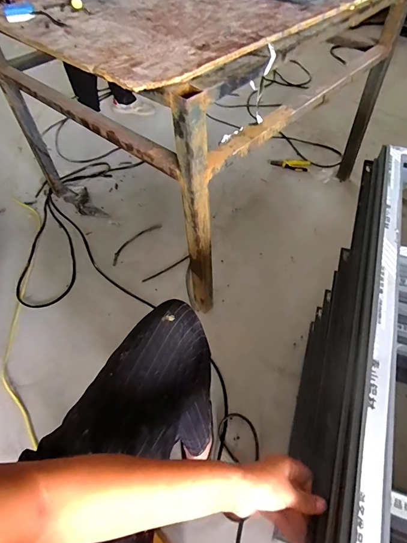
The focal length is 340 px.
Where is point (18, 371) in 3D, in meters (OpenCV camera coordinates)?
(-0.554, 0.299, 1.030)

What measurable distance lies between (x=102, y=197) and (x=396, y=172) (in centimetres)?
116.1

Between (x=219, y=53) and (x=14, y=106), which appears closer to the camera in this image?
(x=219, y=53)

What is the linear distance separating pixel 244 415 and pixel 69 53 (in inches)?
37.68

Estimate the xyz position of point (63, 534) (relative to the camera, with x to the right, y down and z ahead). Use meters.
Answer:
(-0.138, 0.259, 0.342)

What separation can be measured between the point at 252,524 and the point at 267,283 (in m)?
0.701

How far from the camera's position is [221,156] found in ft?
2.505

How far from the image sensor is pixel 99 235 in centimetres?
137.6

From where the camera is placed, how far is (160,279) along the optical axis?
125.9cm

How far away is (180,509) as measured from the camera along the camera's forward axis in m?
0.376

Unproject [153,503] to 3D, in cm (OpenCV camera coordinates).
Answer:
(-5.3, 24.7, 36.8)

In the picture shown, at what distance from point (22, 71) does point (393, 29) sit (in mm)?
1198

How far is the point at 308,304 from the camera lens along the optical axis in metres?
1.149

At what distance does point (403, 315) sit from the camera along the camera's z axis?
79.2cm

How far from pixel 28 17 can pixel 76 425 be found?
0.926m

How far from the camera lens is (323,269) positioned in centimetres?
121.6

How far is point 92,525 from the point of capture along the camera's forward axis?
0.351 metres

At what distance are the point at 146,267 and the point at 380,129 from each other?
1.554 metres

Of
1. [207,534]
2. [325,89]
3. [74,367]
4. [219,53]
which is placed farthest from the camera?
[74,367]

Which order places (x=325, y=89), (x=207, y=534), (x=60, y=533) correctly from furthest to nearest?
(x=325, y=89)
(x=207, y=534)
(x=60, y=533)

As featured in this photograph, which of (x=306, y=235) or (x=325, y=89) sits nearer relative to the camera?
(x=325, y=89)

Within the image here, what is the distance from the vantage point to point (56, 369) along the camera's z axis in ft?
3.426

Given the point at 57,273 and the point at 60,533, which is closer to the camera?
the point at 60,533
